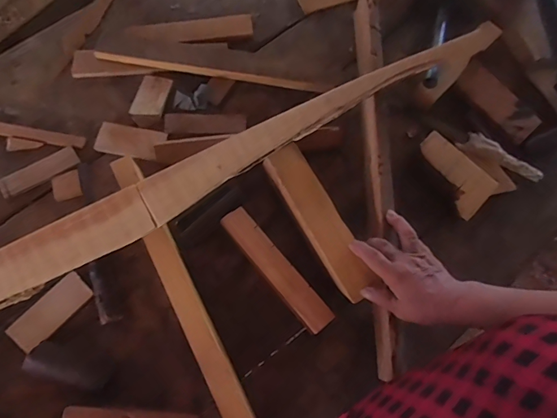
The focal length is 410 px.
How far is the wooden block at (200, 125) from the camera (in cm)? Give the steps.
Edge pixels: (163, 124), (246, 124)
Physical size: about 13.0 cm
Size in the image = 246 - 163 = 83 px
Distance from the camera = focal length * physical size / size in the image = 410 * 13.0 / 83 = 64.2 cm
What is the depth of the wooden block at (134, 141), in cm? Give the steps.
Edge pixels: (99, 128), (166, 140)
Physical size: about 10.4 cm
Size in the image = sqrt((166 - 99)^2 + (140 - 128)^2) = 68 px
Distance from the camera = focal length * physical size / size in the image = 410 * 10.4 / 68 = 62.7 cm
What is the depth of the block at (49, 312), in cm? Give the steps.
Edge pixels: (15, 343), (84, 282)
Physical size: about 12.2 cm
Size in the image = sqrt((84 - 15)^2 + (343 - 282)^2) = 92 px
Distance from the camera = focal length * physical size / size in the image = 410 * 12.2 / 92 = 54.4 cm
